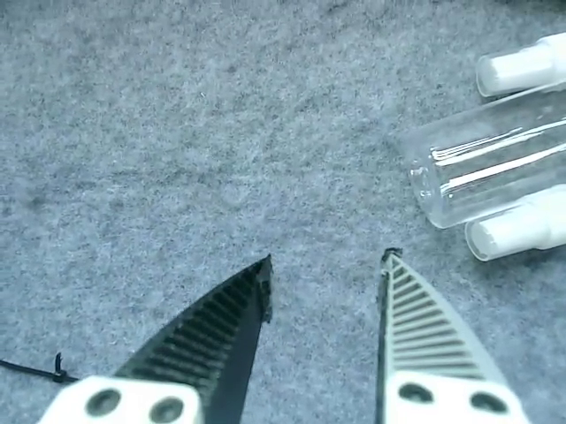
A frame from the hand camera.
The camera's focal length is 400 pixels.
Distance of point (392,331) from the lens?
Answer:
Around 0.097 metres.
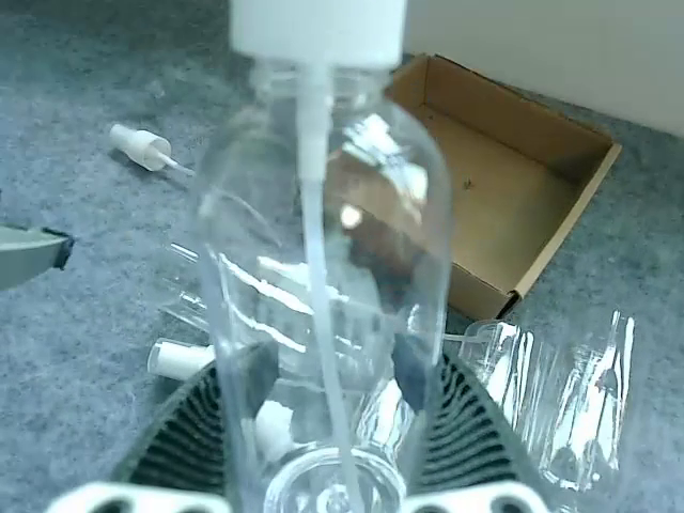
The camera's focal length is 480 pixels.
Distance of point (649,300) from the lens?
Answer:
Around 0.296 metres.
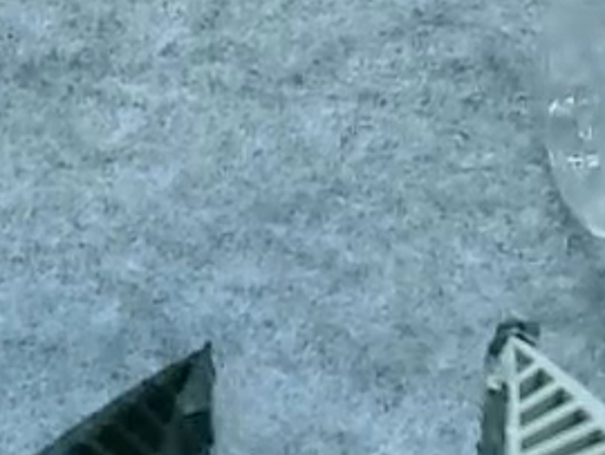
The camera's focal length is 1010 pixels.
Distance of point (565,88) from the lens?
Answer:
Around 0.195 metres.
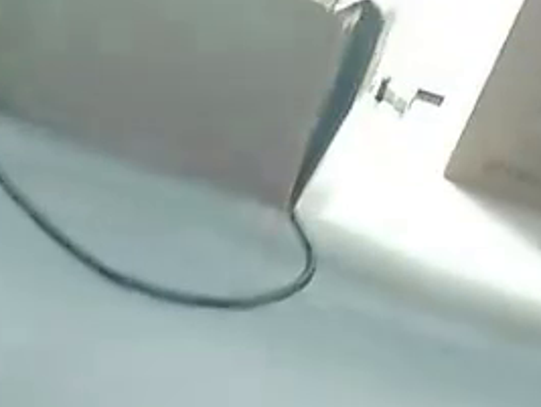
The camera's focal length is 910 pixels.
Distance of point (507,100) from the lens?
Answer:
Around 0.305 metres.
